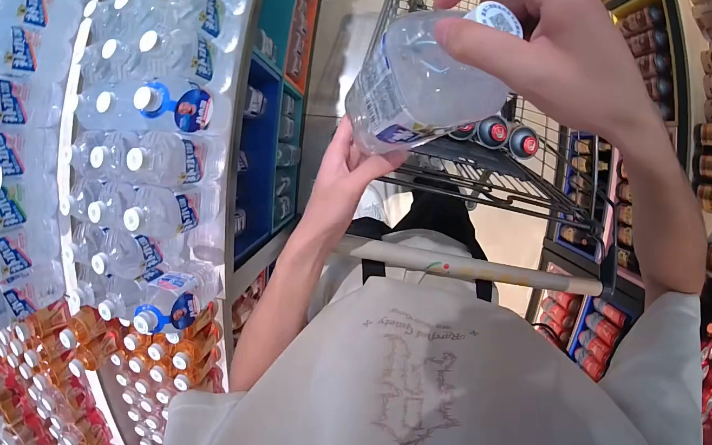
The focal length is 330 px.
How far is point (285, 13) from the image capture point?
82.6 centimetres

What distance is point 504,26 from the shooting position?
13.4 cm

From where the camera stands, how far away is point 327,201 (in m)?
0.321

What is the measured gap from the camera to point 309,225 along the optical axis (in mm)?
338

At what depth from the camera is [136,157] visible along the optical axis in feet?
1.174

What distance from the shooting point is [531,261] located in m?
1.362

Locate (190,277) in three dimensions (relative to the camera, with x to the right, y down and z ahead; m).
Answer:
(-0.288, 0.097, 0.527)

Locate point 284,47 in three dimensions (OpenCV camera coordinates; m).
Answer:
(-0.214, -0.519, 0.874)

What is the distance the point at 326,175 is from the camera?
0.332 meters

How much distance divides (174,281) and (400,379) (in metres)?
0.415

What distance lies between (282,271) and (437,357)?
186 mm

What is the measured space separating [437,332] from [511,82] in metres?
0.245

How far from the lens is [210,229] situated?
23.89 inches

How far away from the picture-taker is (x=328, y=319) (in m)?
0.352

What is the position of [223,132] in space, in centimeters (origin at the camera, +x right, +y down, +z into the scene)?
(-23.9, -16.2, 55.2)

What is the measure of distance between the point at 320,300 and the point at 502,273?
25.5cm
